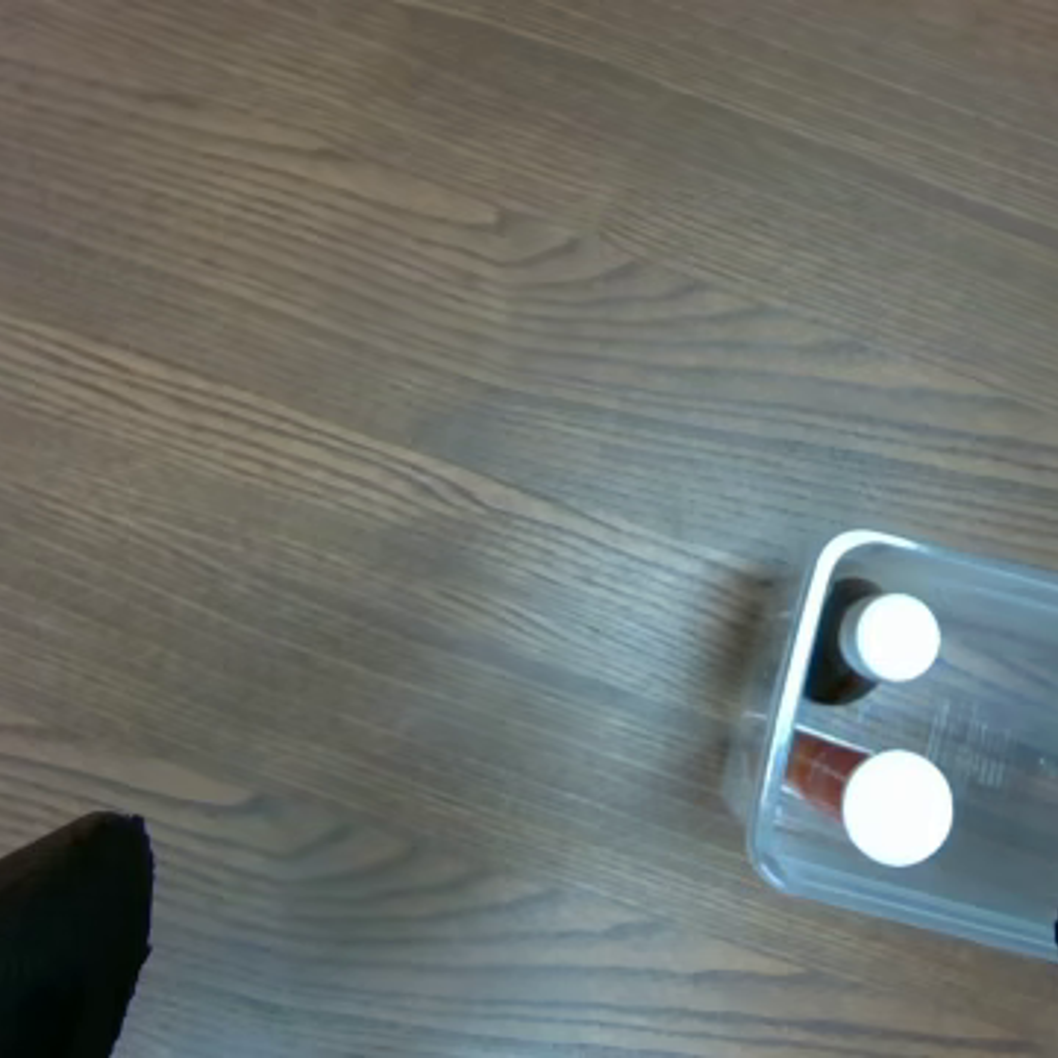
Q1. Who is nearer to the camera, the container seen at x=1027, y=715 or the white cap seen at x=897, y=797? Reply in plain English.
A1. When the container seen at x=1027, y=715 and the white cap seen at x=897, y=797 are compared by distance to the camera, the closer is the white cap.

Q2. Set the gripper width for the white cap seen at x=897, y=797: how wide is it? I need it in cm. Round it. Reply in plain English.
A2. The white cap seen at x=897, y=797 is roughly 3 cm across.

